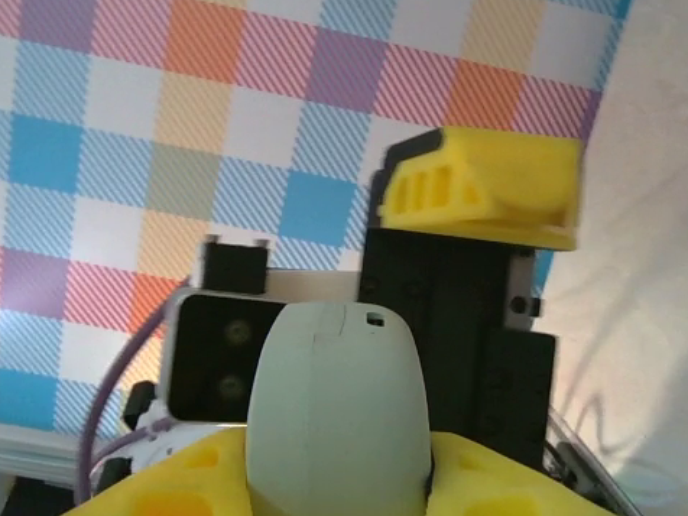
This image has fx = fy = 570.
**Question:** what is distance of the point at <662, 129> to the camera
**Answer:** 53.2cm

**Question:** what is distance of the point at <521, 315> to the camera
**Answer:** 19.5cm

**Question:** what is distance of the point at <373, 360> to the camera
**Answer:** 8.2cm

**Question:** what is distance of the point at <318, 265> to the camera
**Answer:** 75.1cm

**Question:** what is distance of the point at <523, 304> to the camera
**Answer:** 19.8cm

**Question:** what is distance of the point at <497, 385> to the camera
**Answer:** 18.7cm

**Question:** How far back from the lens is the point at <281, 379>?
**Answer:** 7.9cm

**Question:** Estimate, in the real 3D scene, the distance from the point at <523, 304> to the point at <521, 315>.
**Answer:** 0.5cm

